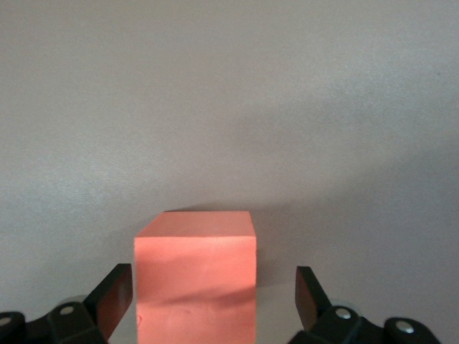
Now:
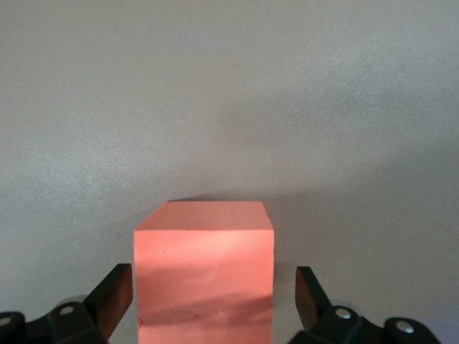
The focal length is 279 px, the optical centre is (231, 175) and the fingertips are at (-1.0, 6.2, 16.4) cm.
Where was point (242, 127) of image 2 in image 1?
[230, 145]
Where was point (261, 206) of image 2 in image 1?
[247, 216]
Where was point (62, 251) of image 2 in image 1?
[66, 258]
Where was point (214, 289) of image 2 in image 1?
[205, 288]
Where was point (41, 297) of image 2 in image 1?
[42, 299]
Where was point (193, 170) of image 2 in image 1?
[187, 183]
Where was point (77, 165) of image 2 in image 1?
[82, 180]
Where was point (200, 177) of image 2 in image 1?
[193, 189]
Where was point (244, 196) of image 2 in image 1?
[233, 206]
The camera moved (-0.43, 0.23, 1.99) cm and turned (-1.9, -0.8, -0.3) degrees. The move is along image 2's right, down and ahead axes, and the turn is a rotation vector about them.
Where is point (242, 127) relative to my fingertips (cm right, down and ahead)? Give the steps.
Match in image 1: (230, 145)
Lens distortion: small
With the camera's turn undone = (230, 145) rotated by (1.9, 0.8, 0.3) degrees = (234, 136)
Disparity in y = 136 − 127 = 9 px, too small to triangulate
Estimated depth ≈ 17.2 cm
Right of the camera = (x − centre x) × depth ÷ focal length = (242 − 231) × 17.2 ÷ 279 = 0.7 cm
Down from the camera = (y − centre y) × depth ÷ focal length = (127 − 175) × 17.2 ÷ 279 = -3.0 cm
From the fingertips = (right, down, depth) − fingertips = (0.7, -3.0, 17.2) − (-1.0, 6.2, 16.4) = (1.7, -9.2, 0.8) cm
Would the fingertips close on that exact spot? no
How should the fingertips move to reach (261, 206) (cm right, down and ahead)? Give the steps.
Match in image 1: (247, 216)
Lens distortion: small
With the camera's turn undone = (247, 216) rotated by (1.9, 0.8, 0.3) degrees = (251, 207)
Disparity in x = 251 − 261 = -10 px
Pixels from centre = 251 − 231 = 20 px
Depth = (focal length × move right − pixels from centre × move ahead) ÷ disparity = (279 × (-0.43) − 20 × 1.99) ÷ (-10) = (-119.97 − 39.8) ÷ (-10) = -159.77 ÷ (-10) = 16.0 cm
Right of the camera = (x − centre x) × depth ÷ focal length = (261 − 231) × 16.0 ÷ 279 = 1.7 cm
Down from the camera = (y − centre y) × depth ÷ focal length = (206 − 175) × 16.0 ÷ 279 = 1.8 cm
From the fingertips = (right, down, depth) − fingertips = (1.7, 1.8, 16.0) − (-1.0, 6.2, 16.4) = (2.7, -4.4, -0.4) cm
Would the fingertips close on that exact spot? no
